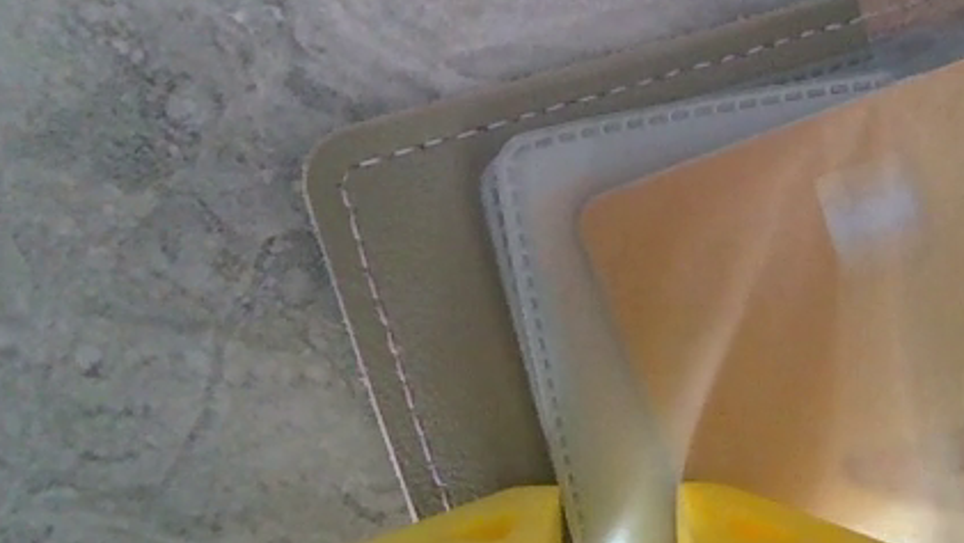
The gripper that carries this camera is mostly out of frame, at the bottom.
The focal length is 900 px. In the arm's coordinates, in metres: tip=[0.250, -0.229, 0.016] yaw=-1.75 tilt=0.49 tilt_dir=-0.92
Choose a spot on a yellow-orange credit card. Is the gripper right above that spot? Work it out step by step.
Yellow-orange credit card: at (891, 266)
Spot straight below the gripper: (616, 534)
Offset right in the image: about 0.029 m
Offset up in the image: about 0.027 m
Image right, in the arm's axes = (cos(yaw), sin(yaw)) = (cos(-1.75), sin(-1.75)) = (-0.178, -0.984)
Image up, in the arm's axes = (-sin(yaw), cos(yaw)) = (0.984, -0.178)
Move = offset right * image right + offset up * image up = 0.029 * (-0.178, -0.984) + 0.027 * (0.984, -0.178) = (0.021, -0.033) m
New position = tip + move = (0.250, -0.229) + (0.021, -0.033) = (0.271, -0.262) m
Distance to move = sqrt(0.021^2 + (-0.033)^2) = 0.039 m
Lined up (within 0.02 m)? 0.039 >= 0.02, so no
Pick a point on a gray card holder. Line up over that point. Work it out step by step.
Gray card holder: at (413, 266)
Spot straight below the gripper: (616, 534)
Offset right in the image: about -0.020 m
Offset up in the image: about 0.028 m
Image right, in the arm's axes = (cos(yaw), sin(yaw)) = (cos(-1.75), sin(-1.75)) = (-0.178, -0.984)
Image up, in the arm's axes = (-sin(yaw), cos(yaw)) = (0.984, -0.178)
Move = offset right * image right + offset up * image up = -0.020 * (-0.178, -0.984) + 0.028 * (0.984, -0.178) = (0.031, 0.015) m
New position = tip + move = (0.250, -0.229) + (0.031, 0.015) = (0.281, -0.214) m
Distance to move = sqrt(0.031^2 + 0.015^2) = 0.034 m
Lined up before the move (within 0.02 m)? 0.034 >= 0.02, so no
